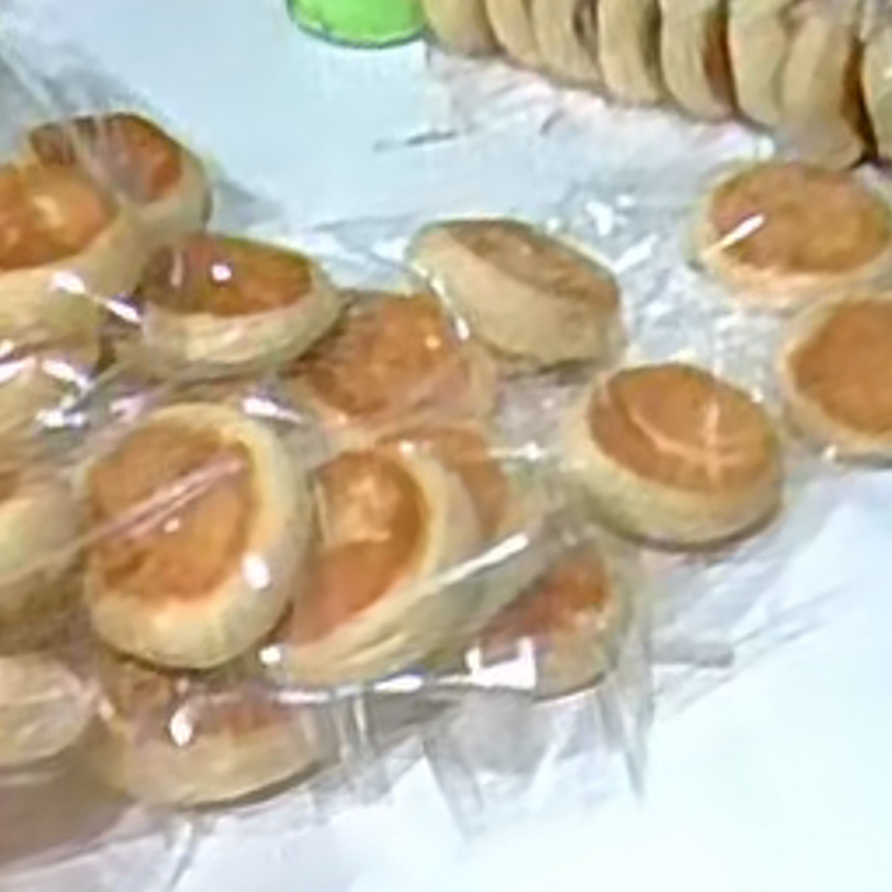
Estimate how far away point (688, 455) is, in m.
0.87
